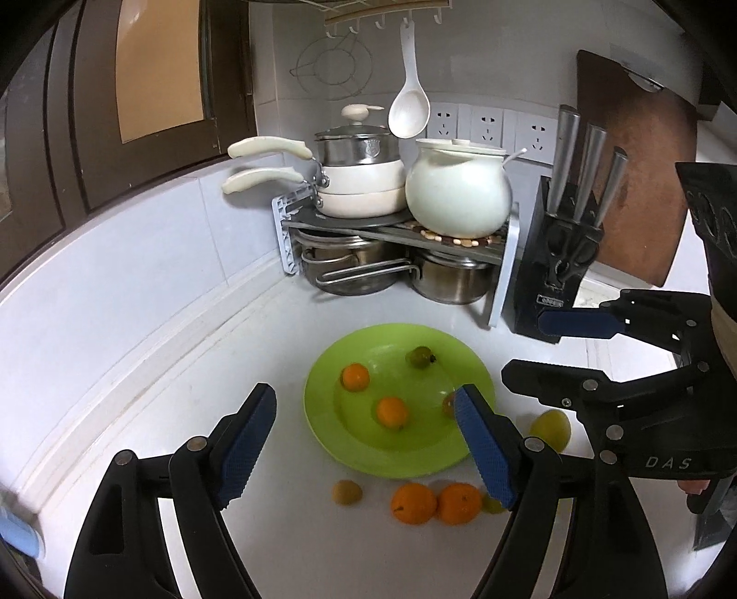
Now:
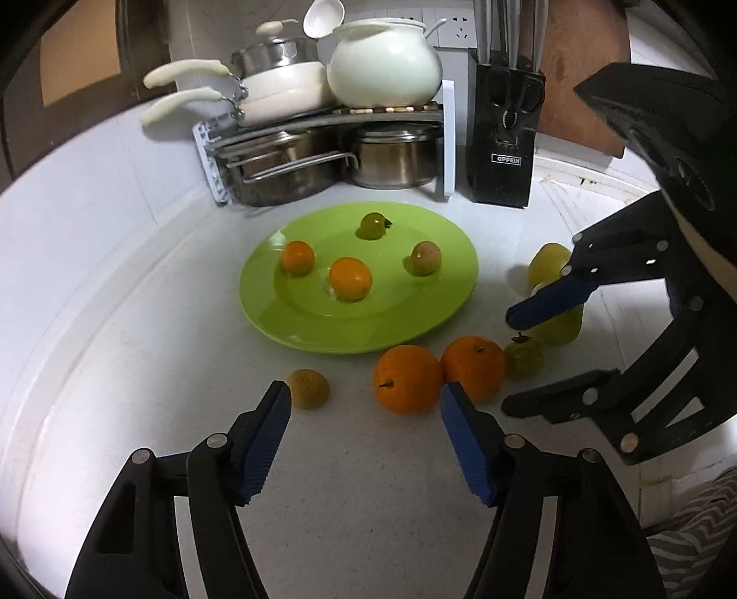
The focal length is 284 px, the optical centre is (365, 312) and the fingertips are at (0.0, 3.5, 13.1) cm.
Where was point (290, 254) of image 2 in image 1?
[350, 375]
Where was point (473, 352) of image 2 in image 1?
[460, 499]
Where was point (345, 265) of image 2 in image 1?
[390, 404]
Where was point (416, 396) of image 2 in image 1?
[416, 520]
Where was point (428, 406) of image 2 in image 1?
[422, 523]
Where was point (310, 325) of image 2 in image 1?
[355, 443]
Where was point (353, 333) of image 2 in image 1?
[386, 461]
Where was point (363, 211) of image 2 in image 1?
[415, 335]
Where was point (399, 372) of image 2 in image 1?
[408, 503]
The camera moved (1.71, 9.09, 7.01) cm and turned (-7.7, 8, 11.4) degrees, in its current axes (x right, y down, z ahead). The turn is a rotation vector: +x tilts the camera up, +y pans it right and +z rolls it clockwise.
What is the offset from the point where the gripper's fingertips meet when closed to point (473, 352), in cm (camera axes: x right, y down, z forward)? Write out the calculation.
In image 1: (460, 499)
Lens distortion: too large to triangulate
Depth ~ 15.1 cm
Right of the camera ~ 6.1 cm
Down from the camera ~ 2.2 cm
From the fingertips = (right, down, depth) - fingertips = (6.1, 2.2, 15.1) - (0.0, 3.5, 13.1) = (6.1, -1.3, 2.0) cm
If I closed now, would that point be between the fingertips? no
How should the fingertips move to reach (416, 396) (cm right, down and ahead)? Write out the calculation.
In image 1: (416, 520)
Lens distortion: too large to triangulate
Depth ~ 14.5 cm
Right of the camera = (x - centre x) * depth / focal length = (416 - 365) * 14.5 / 284 = 2.6 cm
Down from the camera = (y - centre y) * depth / focal length = (396 - 312) * 14.5 / 284 = 4.3 cm
From the fingertips = (right, down, depth) - fingertips = (2.6, 4.3, 14.5) - (0.0, 3.5, 13.1) = (2.6, 0.8, 1.4) cm
If I closed now, would that point be between the fingertips? maybe
